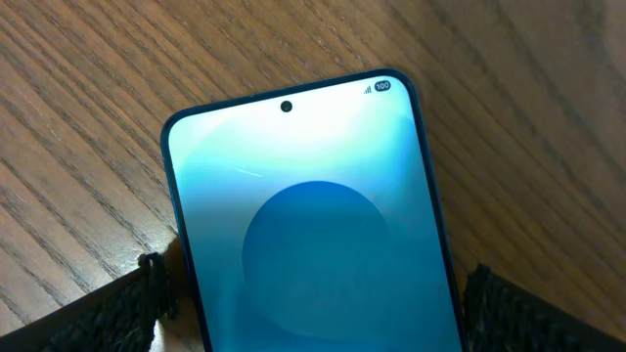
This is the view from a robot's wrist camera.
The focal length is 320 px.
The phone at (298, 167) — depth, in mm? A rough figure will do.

93 millimetres

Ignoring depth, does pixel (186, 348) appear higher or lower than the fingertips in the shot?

lower

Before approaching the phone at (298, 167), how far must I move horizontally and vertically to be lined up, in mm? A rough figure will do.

4 millimetres to the left, 34 millimetres up

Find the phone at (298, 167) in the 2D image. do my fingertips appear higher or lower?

lower

